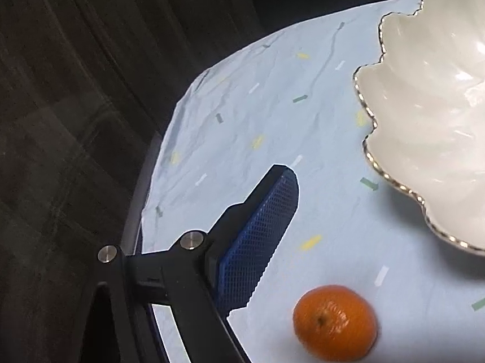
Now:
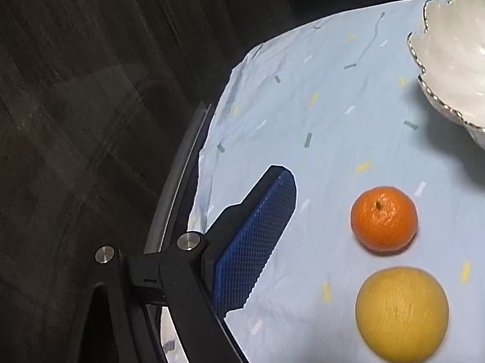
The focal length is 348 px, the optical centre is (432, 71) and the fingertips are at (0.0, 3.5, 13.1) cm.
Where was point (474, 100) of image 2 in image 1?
[446, 152]
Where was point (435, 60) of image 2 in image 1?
[394, 98]
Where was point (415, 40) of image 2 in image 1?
[364, 77]
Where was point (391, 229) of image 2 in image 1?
[341, 344]
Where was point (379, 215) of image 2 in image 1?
[324, 330]
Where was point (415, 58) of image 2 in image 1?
[364, 106]
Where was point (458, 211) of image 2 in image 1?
[429, 305]
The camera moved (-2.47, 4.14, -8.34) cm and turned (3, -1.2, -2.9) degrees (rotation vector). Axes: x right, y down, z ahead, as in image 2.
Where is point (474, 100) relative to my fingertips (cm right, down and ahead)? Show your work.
Match in image 1: (446, 152)
Lens distortion: small
Corrected for the turn = (446, 152) rotated by (-3, 1.2, 2.9) degrees = (449, 172)
Parallax in y = 172 - 100 = 72 px
Pixels from centre = 172 - 71 = 101 px
Depth = (focal length · move down - pixels from centre · move ahead) / parallax = (348 · 4.14 - 101 · (-8.34)) / 72 = (1440.72 - (-842.34)) / 72 = 2283.06 / 72 = 31.7 cm
Right of the camera = (x - centre x) · depth / focal length = (474 - 432) · 31.7 / 348 = 3.8 cm
Down from the camera = (y - centre y) · depth / focal length = (100 - 71) · 31.7 / 348 = 2.6 cm
From the fingertips = (right, down, depth) - fingertips = (3.8, 2.6, 31.7) - (0.0, 3.5, 13.1) = (3.8, -0.9, 18.6) cm
Between the fingers? no
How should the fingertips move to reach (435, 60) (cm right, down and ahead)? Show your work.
Match in image 1: (394, 98)
Lens distortion: small
Corrected for the turn = (394, 98) rotated by (-3, 1.2, 2.9) degrees = (399, 115)
Parallax in y = 115 - 60 = 55 px
Pixels from centre = 115 - 71 = 44 px
Depth = (focal length · move down - pixels from centre · move ahead) / parallax = (348 · 4.14 - 44 · (-8.34)) / 55 = (1440.72 - (-366.96)) / 55 = 1807.68 / 55 = 32.9 cm
Right of the camera = (x - centre x) · depth / focal length = (435 - 432) · 32.9 / 348 = 0.3 cm
Down from the camera = (y - centre y) · depth / focal length = (60 - 71) · 32.9 / 348 = -1.0 cm
From the fingertips = (right, down, depth) - fingertips = (0.3, -1.0, 32.9) - (0.0, 3.5, 13.1) = (0.3, -4.5, 19.8) cm
Between the fingers? no
